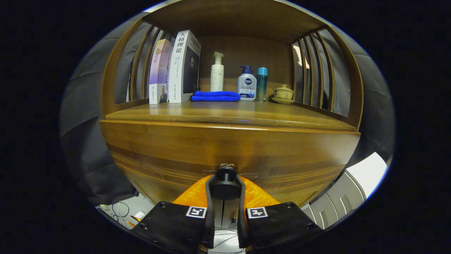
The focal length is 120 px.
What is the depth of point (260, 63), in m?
0.389
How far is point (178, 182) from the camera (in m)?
0.165
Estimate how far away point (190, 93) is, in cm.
32.7
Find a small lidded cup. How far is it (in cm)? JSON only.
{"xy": [283, 93], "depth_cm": 35.0}
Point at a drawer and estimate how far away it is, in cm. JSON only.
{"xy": [226, 152], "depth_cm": 14.0}
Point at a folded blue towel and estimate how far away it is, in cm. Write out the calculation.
Pixel: (215, 95)
Endpoints: (191, 96), (240, 96)
Size in the image = 240 - 191 = 49 px
True size ~ 13.4 cm
Distance = focal length * true size / size in the image = 120 * 13.4 / 49 = 32.8 cm
